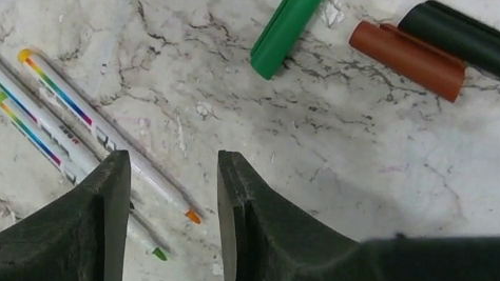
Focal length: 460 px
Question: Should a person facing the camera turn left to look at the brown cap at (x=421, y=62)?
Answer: yes

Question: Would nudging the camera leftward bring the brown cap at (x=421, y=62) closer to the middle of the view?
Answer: no

